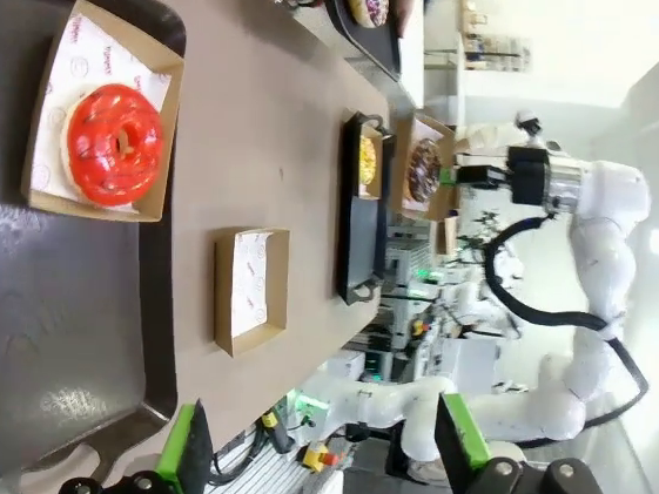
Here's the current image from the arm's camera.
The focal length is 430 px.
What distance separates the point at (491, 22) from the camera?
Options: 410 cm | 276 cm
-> 410 cm
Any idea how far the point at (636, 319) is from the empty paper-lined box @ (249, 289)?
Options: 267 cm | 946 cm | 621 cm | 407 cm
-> 407 cm
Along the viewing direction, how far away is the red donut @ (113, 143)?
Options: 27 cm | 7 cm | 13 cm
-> 27 cm
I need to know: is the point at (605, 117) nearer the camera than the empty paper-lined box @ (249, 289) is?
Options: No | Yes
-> No
